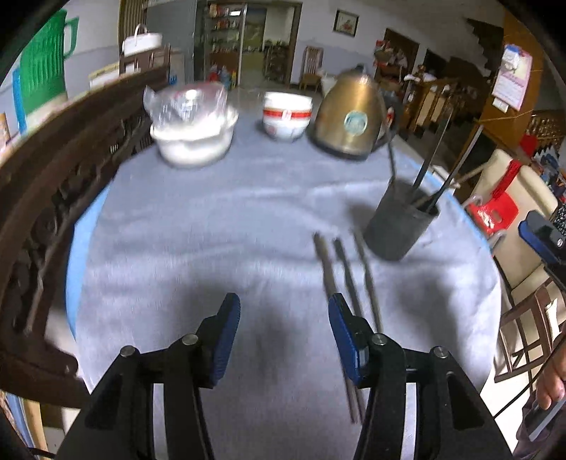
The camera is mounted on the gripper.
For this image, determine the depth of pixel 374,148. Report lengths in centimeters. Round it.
50 cm
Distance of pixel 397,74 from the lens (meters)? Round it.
3.19 m
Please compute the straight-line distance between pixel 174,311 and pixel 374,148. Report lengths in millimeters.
571 mm
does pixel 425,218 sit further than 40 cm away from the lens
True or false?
false
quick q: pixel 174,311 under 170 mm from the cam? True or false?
false
